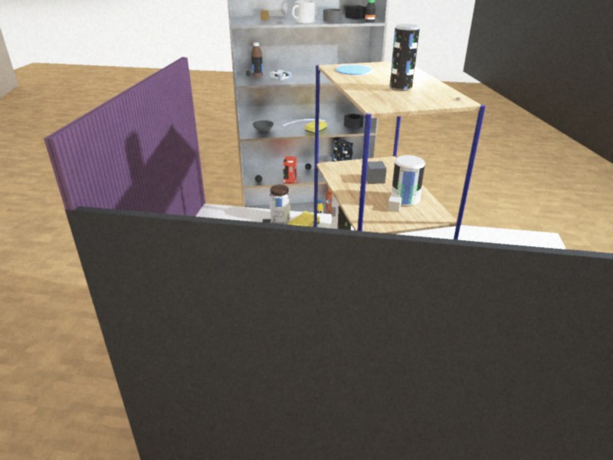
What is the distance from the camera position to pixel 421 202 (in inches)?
48.28

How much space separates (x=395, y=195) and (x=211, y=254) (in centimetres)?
48.4

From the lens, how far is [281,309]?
1.078m

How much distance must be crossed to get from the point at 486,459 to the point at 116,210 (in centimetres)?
110.0

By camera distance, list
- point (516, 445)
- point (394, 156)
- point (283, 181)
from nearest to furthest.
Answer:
point (516, 445), point (394, 156), point (283, 181)

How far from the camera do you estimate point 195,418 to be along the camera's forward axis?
4.413 feet

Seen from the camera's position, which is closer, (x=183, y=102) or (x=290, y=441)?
(x=290, y=441)

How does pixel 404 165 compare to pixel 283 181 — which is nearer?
pixel 404 165

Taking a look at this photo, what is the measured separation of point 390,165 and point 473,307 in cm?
55.9

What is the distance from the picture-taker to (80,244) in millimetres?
1071

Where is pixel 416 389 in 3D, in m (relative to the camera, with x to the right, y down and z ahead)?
(0.263, 0.382, 1.145)

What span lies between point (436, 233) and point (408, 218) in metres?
0.531

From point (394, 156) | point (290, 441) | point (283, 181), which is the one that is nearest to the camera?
point (290, 441)

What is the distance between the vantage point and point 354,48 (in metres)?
2.600

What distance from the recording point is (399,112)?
95.6 centimetres

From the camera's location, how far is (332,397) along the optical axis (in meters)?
1.207

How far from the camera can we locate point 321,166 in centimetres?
141.0

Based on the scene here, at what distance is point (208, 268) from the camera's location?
1.049 meters

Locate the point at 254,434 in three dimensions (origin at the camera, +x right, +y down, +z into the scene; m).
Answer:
(-0.145, 0.571, 1.341)

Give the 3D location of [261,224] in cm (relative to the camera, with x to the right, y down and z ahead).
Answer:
(-9.2, -1.2, 98.0)

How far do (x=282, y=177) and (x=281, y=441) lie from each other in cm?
166.6

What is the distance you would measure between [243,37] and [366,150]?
1.792 metres
